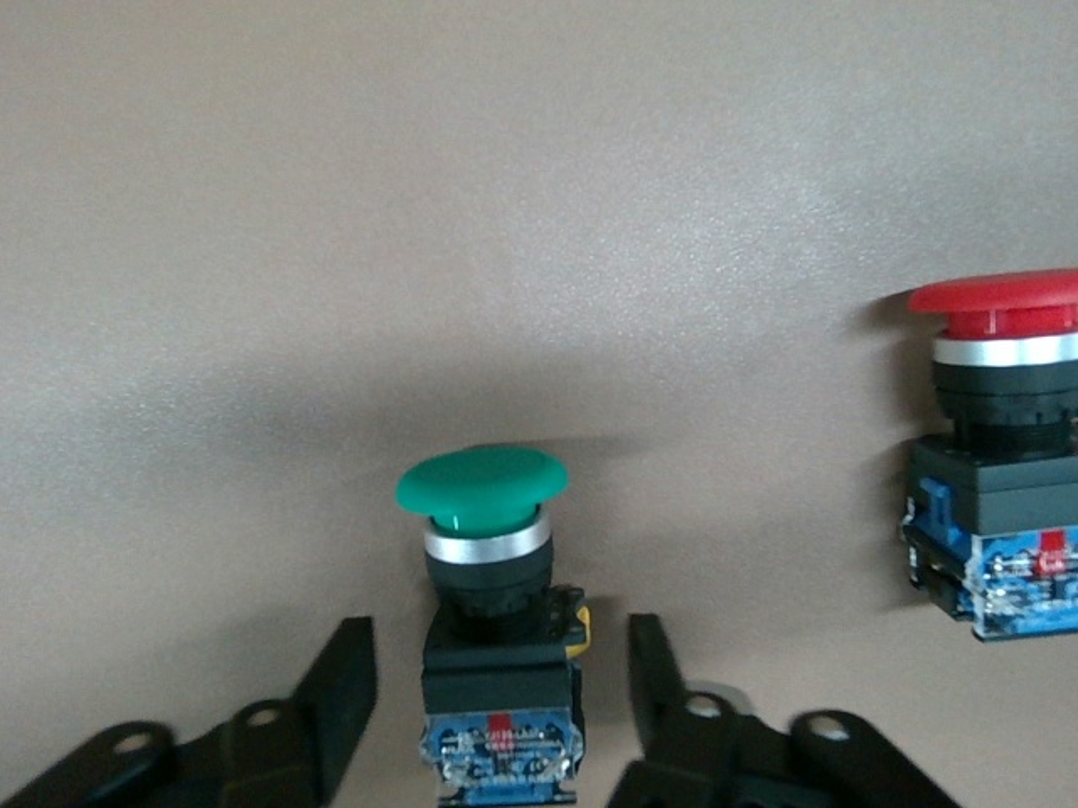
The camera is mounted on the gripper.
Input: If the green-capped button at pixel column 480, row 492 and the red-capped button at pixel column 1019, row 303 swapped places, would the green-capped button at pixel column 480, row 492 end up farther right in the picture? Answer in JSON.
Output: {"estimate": "yes"}
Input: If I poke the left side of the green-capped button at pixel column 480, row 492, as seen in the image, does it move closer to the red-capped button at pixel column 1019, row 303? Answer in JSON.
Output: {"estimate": "yes"}
